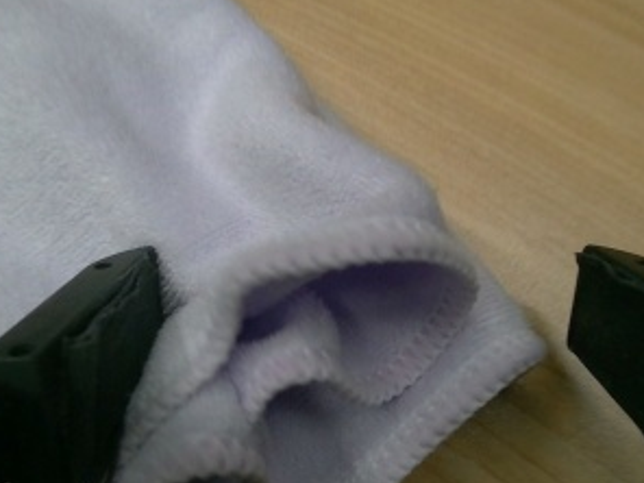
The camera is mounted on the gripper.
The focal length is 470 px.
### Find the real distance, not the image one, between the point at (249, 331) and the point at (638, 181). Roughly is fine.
11 centimeters

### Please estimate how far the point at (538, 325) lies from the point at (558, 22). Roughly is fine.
10 centimeters

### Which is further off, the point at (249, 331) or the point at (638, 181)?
the point at (638, 181)

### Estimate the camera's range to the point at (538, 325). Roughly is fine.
11 centimeters

